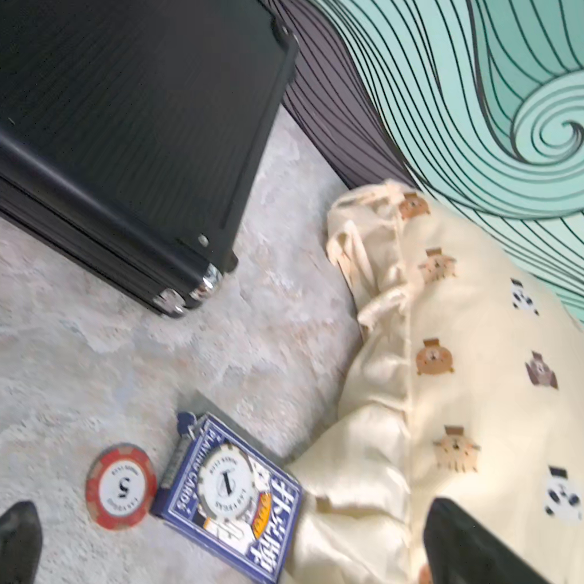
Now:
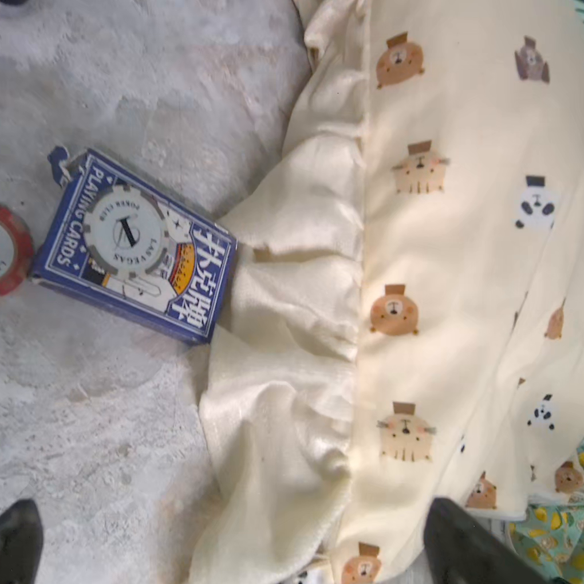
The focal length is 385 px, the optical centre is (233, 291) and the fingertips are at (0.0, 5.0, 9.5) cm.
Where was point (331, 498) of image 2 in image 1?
out of view
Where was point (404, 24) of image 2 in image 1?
[436, 332]
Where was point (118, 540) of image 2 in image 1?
out of view
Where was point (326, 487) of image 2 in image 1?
out of view
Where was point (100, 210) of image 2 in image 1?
[210, 465]
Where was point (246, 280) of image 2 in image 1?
[309, 527]
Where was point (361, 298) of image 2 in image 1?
[410, 560]
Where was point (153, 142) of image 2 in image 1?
[245, 399]
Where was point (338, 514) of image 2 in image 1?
out of view
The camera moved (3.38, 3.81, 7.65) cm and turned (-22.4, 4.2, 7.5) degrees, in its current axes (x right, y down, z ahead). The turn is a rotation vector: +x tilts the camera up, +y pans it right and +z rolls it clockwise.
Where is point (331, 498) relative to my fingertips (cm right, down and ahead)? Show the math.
Match in image 1: out of view, so can't triangulate
Depth: about 21.3 cm
Right of the camera: about 5.4 cm
Down from the camera: about 10.8 cm
Offset = (right, down, depth) - fingertips = (5.4, 10.8, 21.3) - (0.0, 5.0, 9.5) = (5.4, 5.8, 11.8) cm
Would closing now pinch that exact spot? no
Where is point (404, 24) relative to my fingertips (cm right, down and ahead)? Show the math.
Match in image 1: (436, 332)
Lens distortion: small, but non-square pixels can throw off triangulation
Depth: about 23.3 cm
Right of the camera: about 10.4 cm
Down from the camera: about -15.2 cm
Offset = (right, down, depth) - fingertips = (10.4, -15.2, 23.3) - (0.0, 5.0, 9.5) = (10.4, -20.2, 13.8) cm
Would closing now pinch that exact spot? no
